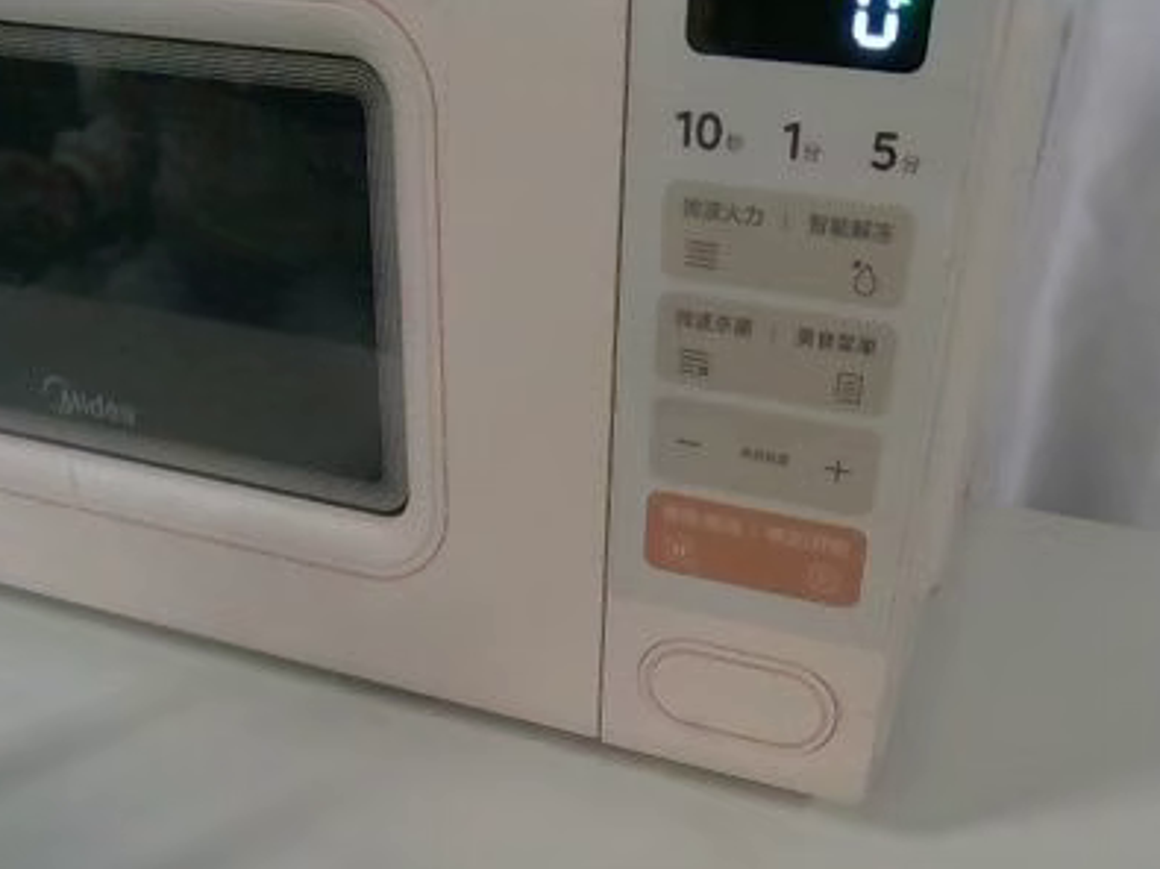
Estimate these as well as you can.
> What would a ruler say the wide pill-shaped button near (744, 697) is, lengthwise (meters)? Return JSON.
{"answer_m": 0.057}
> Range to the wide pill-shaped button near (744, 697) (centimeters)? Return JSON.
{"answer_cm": 32.2}
